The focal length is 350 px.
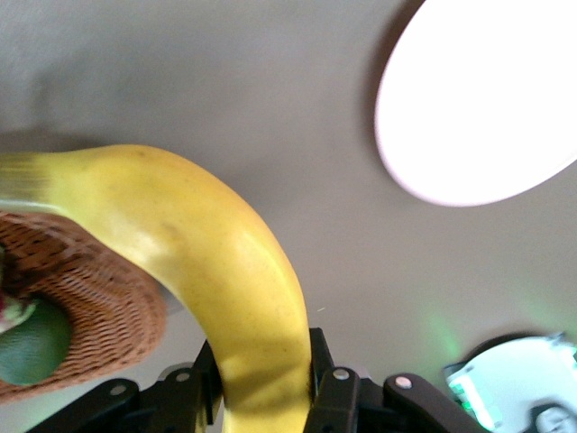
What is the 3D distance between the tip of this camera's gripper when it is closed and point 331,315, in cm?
26.5

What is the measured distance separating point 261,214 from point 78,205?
0.697 feet

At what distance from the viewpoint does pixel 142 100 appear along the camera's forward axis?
244mm

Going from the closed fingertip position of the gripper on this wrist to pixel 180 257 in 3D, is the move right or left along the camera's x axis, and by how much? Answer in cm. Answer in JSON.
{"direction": "left", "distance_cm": 2.4}

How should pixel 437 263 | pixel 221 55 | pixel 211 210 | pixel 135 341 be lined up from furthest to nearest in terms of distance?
pixel 437 263 → pixel 135 341 → pixel 221 55 → pixel 211 210

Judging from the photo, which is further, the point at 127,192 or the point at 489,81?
the point at 489,81

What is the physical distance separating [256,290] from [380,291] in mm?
307

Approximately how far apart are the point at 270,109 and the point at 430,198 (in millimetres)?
153

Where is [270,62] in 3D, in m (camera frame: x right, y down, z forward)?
(-0.014, -0.105, 0.236)

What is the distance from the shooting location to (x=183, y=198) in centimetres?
10.8

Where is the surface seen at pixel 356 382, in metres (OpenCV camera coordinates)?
(0.021, 0.053, 0.112)

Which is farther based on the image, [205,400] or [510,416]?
[510,416]

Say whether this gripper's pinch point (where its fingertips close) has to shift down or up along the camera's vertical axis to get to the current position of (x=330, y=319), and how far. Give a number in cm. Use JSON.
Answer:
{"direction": "down", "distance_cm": 6.3}

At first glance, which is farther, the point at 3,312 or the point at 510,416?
the point at 510,416

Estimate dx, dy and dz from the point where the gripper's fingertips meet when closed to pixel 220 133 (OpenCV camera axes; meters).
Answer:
(-0.042, -0.124, 0.100)

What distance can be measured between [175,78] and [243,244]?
17.2cm

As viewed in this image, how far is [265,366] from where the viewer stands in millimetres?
128

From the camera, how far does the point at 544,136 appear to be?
0.28m

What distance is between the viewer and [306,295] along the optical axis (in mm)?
389

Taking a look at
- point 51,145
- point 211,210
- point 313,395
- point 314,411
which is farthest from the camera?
point 51,145

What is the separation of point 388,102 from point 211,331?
0.635 feet

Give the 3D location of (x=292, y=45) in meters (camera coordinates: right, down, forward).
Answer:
(0.001, -0.114, 0.230)

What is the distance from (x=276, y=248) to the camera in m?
0.13

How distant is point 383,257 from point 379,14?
0.23 m

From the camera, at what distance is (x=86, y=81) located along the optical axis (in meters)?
0.23

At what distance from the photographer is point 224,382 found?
136mm

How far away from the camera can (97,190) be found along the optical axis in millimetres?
105
